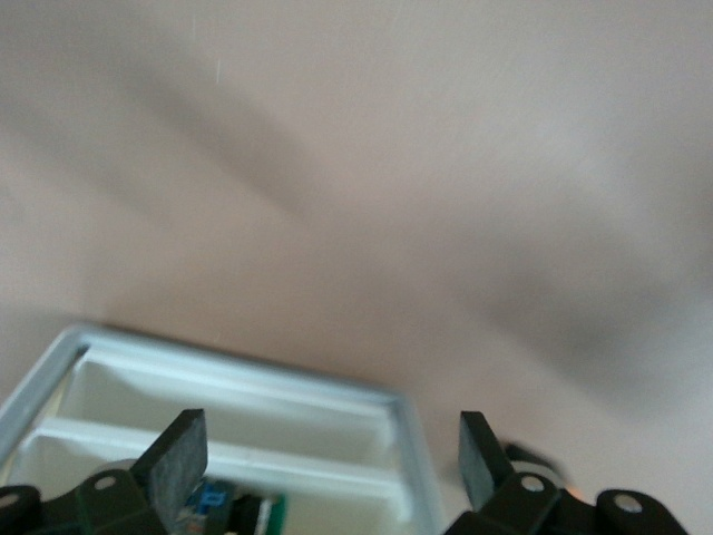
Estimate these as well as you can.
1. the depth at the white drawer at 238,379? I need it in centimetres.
35.1 centimeters
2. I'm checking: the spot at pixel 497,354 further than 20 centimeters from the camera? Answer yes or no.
Yes
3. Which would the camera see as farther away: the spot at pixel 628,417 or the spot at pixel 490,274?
The spot at pixel 628,417
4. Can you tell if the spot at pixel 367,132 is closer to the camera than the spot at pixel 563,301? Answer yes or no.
Yes
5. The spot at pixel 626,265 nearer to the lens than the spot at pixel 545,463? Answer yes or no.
Yes
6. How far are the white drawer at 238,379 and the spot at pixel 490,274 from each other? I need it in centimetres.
21.9 centimeters
